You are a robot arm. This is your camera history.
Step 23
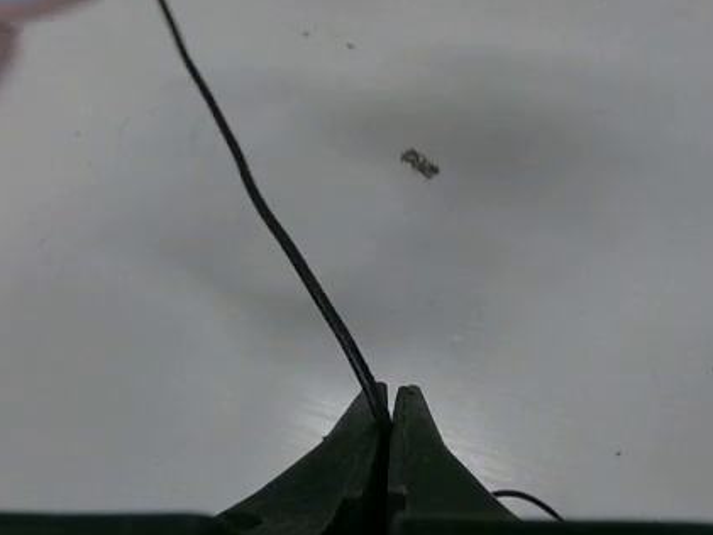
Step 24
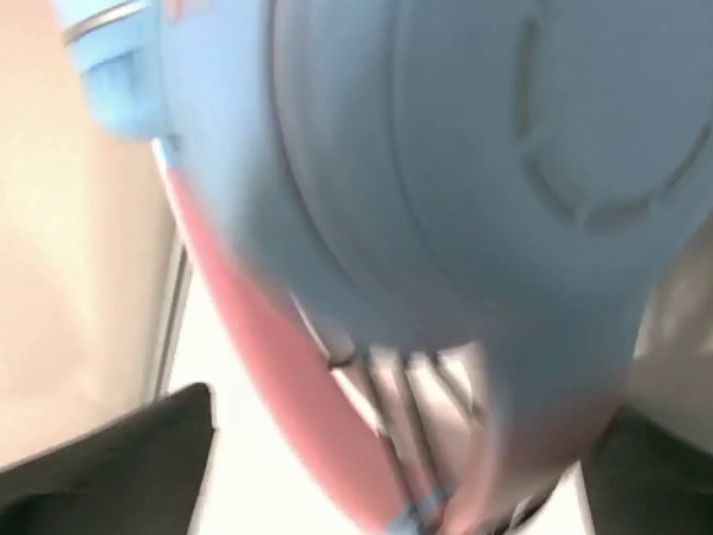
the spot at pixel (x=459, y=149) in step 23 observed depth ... 42.1 cm
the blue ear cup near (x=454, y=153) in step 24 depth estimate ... 6.6 cm
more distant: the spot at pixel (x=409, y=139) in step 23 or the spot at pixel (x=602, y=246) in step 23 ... the spot at pixel (x=409, y=139) in step 23
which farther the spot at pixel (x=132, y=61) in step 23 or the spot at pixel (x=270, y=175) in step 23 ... the spot at pixel (x=132, y=61) in step 23
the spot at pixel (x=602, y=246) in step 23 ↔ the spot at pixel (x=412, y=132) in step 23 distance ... 14.6 cm
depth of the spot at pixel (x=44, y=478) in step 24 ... 9.3 cm
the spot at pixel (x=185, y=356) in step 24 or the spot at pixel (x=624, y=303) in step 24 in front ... the spot at pixel (x=624, y=303) in step 24
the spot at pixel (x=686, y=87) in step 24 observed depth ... 7.5 cm
